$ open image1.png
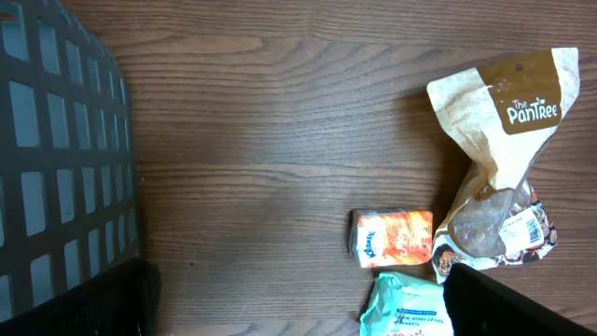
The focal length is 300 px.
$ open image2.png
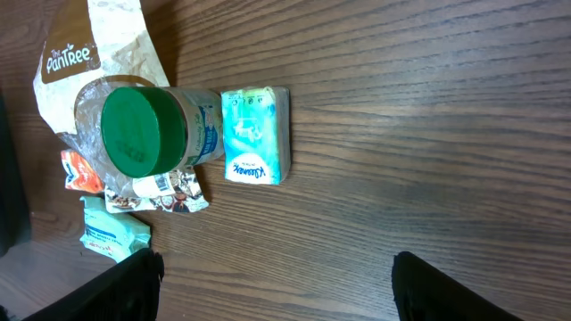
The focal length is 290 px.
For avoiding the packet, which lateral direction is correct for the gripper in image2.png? right
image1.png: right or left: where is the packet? right
